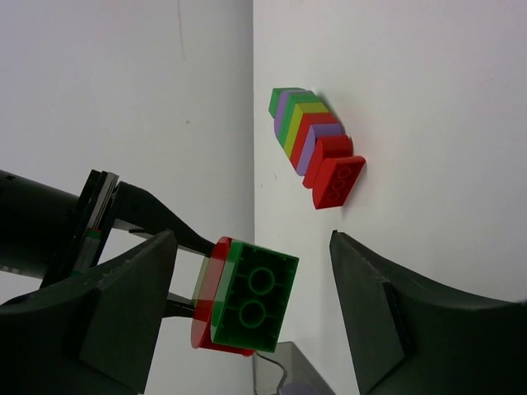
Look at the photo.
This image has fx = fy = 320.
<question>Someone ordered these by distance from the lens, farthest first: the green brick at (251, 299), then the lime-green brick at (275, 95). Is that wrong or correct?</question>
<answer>wrong</answer>
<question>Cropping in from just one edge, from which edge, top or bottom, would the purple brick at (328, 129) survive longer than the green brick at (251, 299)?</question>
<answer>bottom</answer>
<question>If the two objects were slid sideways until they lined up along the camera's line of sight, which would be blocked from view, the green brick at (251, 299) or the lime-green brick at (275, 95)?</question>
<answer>the lime-green brick</answer>
